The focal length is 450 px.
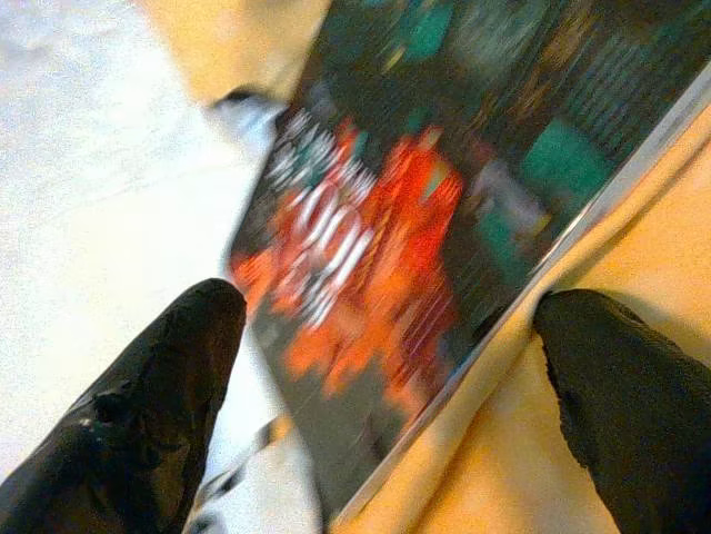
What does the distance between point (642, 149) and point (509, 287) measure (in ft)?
0.117

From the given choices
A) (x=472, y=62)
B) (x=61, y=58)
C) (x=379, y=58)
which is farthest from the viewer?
(x=61, y=58)

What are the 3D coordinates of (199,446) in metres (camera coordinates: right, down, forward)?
(-0.024, 0.030, 0.073)

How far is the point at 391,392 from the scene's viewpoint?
125mm

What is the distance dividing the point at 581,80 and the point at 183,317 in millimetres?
87

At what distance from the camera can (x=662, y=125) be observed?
7.8cm

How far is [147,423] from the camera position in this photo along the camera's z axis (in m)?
0.062

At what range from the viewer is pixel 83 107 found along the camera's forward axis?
1.305 feet

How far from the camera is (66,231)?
386 mm

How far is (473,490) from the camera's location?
0.117 metres

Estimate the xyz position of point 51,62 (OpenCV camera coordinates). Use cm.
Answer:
(-31.0, -20.7, 46.8)

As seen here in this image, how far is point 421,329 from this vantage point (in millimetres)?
119

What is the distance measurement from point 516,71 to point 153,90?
293mm

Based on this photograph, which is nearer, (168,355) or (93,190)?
(168,355)

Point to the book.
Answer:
(410, 221)

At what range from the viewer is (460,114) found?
0.111m

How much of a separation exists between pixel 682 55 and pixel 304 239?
0.118 m

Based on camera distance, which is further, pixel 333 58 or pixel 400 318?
pixel 333 58
